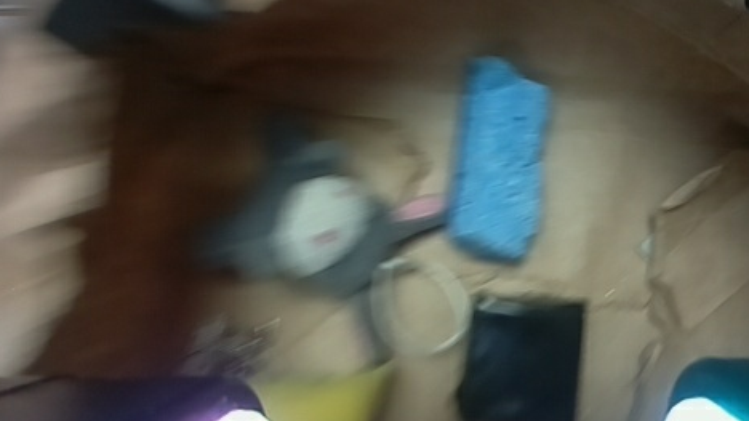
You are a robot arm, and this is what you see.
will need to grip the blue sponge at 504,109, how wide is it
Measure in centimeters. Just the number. 3.1
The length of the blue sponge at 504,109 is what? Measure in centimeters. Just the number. 7.1
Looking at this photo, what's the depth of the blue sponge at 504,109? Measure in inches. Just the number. 7.5
